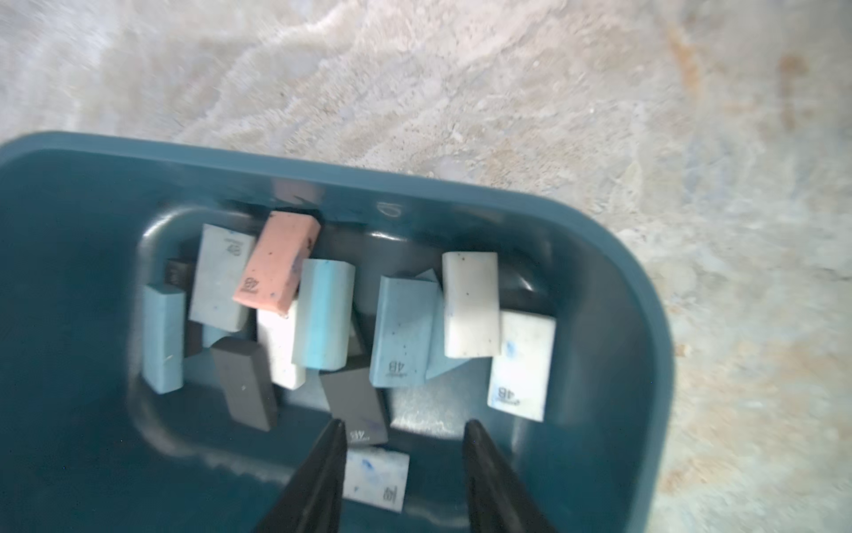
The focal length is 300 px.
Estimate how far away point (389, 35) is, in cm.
14.6
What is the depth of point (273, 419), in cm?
15.4
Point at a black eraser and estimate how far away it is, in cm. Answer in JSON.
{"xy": [355, 403], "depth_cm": 14.0}
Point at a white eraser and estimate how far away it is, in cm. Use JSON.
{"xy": [375, 478], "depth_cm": 15.2}
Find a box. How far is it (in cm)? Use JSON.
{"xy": [646, 323], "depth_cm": 8.2}
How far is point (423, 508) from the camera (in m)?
0.158
